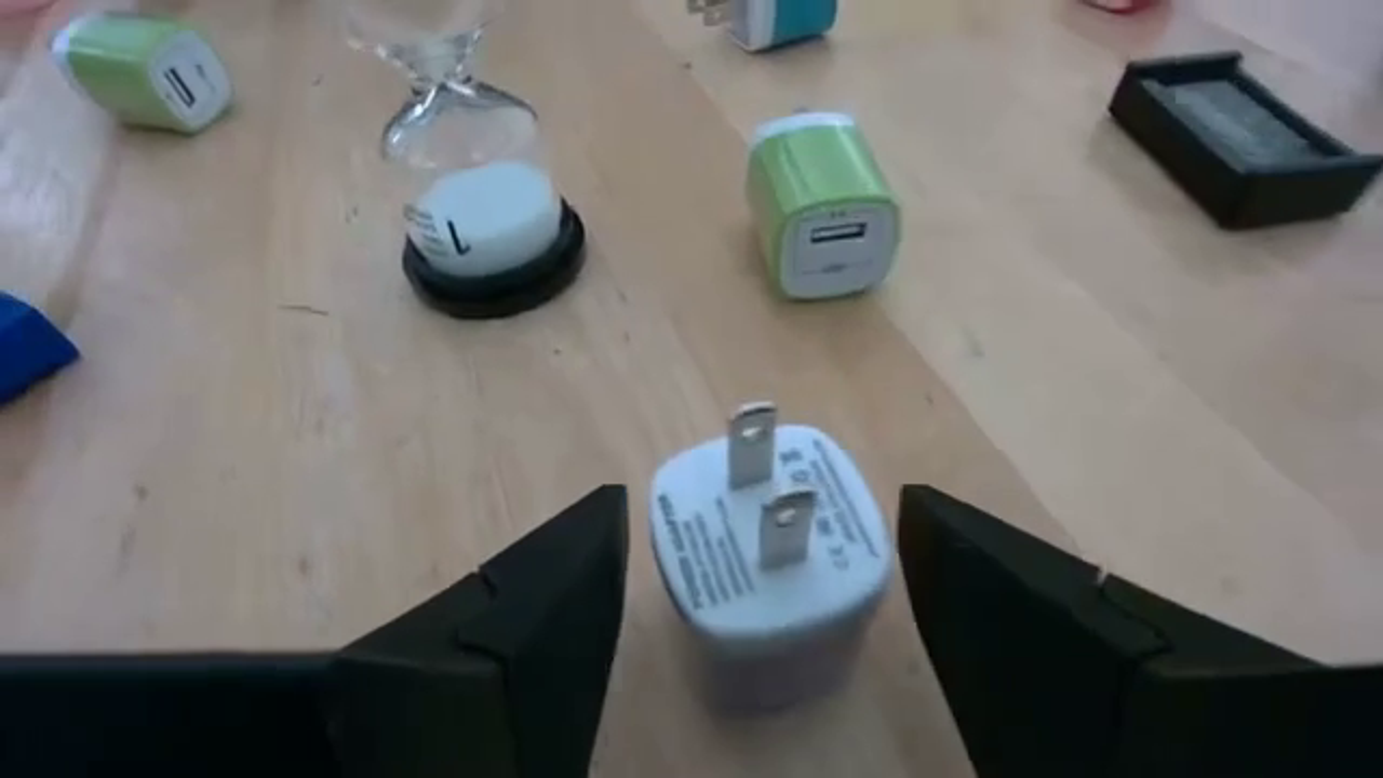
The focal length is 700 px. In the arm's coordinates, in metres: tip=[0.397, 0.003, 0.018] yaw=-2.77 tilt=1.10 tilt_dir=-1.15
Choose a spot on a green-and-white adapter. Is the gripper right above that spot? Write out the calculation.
Green-and-white adapter: pixel (822, 206)
Spot straight below the gripper: (762, 511)
Error right in the image ~ 0.017 m
Error up in the image ~ 0.069 m
Image right, in the arm's axes = (cos(yaw), sin(yaw)) = (cos(-2.77), sin(-2.77)) = (-0.932, -0.363)
Image up, in the arm's axes = (-sin(yaw), cos(yaw)) = (0.363, -0.932)
Move = error right * image right + error up * image up = 0.017 * (-0.932, -0.363) + 0.069 * (0.363, -0.932) = (0.009, -0.070) m
New position = tip + move = (0.397, 0.003) + (0.009, -0.070) = (0.406, -0.067) m
Length of the move = sqrt(0.009**2 + (-0.070)**2) = 0.071 m
Lined up (within 0.02 m)? 0.071 >= 0.02, so no
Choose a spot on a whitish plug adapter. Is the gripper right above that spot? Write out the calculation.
Whitish plug adapter: pixel (770, 539)
Spot straight below the gripper: (762, 511)
Error right in the image ~ 0.000 m
Error up in the image ~ -0.016 m
Image right, in the arm's axes = (cos(yaw), sin(yaw)) = (cos(-2.77), sin(-2.77)) = (-0.932, -0.363)
Image up, in the arm's axes = (-sin(yaw), cos(yaw)) = (0.363, -0.932)
Move = error right * image right + error up * image up = 0.000 * (-0.932, -0.363) + (-0.016) * (0.363, -0.932) = (-0.006, 0.015) m
New position = tip + move = (0.397, 0.003) + (-0.006, 0.015) = (0.391, 0.018) m
Length of the move = sqrt((-0.006)**2 + 0.015**2) = 0.016 m
Lined up (within 0.02 m)? 0.016 < 0.02, so yes
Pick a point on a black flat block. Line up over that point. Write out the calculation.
Black flat block: pixel (1241, 141)
Spot straight below the gripper: (762, 511)
Error right in the image ~ 0.135 m
Error up in the image ~ 0.114 m
Image right, in the arm's axes = (cos(yaw), sin(yaw)) = (cos(-2.77), sin(-2.77)) = (-0.932, -0.363)
Image up, in the arm's axes = (-sin(yaw), cos(yaw)) = (0.363, -0.932)
Move = error right * image right + error up * image up = 0.135 * (-0.932, -0.363) + 0.114 * (0.363, -0.932) = (-0.084, -0.155) m
New position = tip + move = (0.397, 0.003) + (-0.084, -0.155) = (0.313, -0.152) m
Length of the move = sqrt((-0.084)**2 + (-0.155)**2) = 0.176 m
Lined up already (within 0.02 m)? 0.176 >= 0.02, so no
